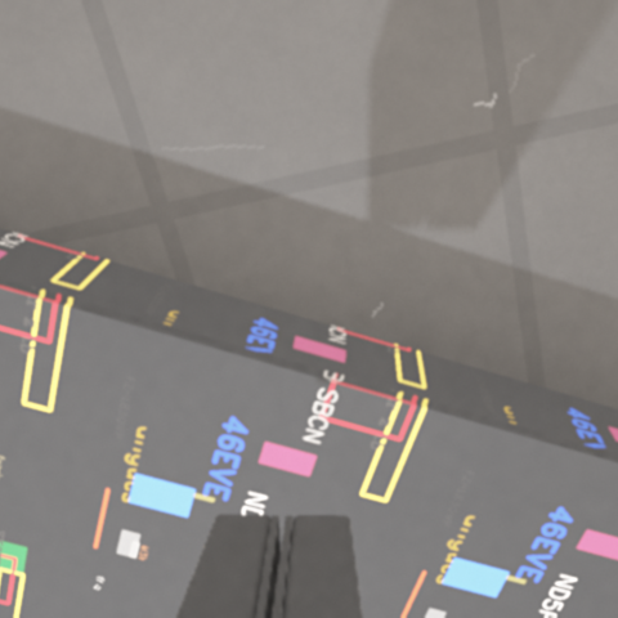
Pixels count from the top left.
Camera view: the book at pixel (168, 417) left or right of the gripper? Tell me briefly.
The book at pixel (168, 417)? left.
So if I just push forward from here, do I pass within 2 cm of the point at (429, 581)?
nope
Give the vertical distance between the gripper's pointing direction and the book at pixel (168, 417) in the hand-mounted camera view. Tell me briefly.
0.9 cm up in the tool frame.
How far forward is the book at pixel (168, 417), measured from the fingertips along where the gripper points? Tell me briefly.
It's 2.5 cm.
